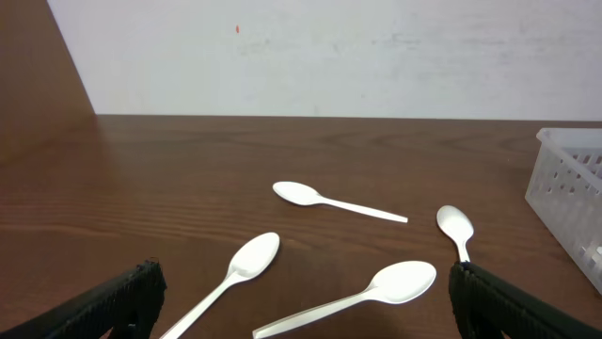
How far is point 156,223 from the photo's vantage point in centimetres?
36.3

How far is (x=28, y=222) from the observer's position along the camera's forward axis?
37.3 centimetres

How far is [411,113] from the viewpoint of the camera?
58.2cm

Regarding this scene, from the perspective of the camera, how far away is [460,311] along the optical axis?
0.09 m

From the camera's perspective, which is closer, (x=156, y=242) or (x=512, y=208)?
(x=156, y=242)

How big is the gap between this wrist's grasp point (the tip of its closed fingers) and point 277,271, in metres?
0.21

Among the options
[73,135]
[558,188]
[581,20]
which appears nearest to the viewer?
[558,188]

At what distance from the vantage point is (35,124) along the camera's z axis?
0.55 m

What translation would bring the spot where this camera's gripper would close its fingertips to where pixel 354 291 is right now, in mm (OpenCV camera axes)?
(47, 76, 181)

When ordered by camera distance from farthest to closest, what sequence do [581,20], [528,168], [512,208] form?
[581,20] > [528,168] > [512,208]

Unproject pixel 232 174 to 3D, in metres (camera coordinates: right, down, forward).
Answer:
(-0.103, 0.007, 0.448)

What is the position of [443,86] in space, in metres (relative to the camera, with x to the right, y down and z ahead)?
(0.252, -0.150, 0.546)

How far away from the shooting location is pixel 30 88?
21.16 inches

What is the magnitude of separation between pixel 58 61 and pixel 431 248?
724 mm

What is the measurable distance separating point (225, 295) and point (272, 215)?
11.5 centimetres

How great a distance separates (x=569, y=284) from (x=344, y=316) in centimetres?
20.8

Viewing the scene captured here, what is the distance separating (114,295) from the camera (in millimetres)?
74

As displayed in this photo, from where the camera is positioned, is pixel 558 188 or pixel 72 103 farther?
pixel 72 103

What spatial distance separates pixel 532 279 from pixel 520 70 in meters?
0.39

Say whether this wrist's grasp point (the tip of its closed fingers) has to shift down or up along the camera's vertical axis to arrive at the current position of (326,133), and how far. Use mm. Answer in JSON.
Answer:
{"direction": "up", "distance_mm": 100}

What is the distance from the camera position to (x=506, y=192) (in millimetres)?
391

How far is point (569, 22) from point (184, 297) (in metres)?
0.66

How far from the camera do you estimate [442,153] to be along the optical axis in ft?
1.57

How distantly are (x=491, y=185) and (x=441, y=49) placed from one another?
0.818ft

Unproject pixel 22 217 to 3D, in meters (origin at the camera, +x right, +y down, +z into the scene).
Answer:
(-0.354, 0.060, 0.380)

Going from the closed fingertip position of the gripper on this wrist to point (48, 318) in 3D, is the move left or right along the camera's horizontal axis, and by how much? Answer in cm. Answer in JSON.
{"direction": "left", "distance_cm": 5.0}
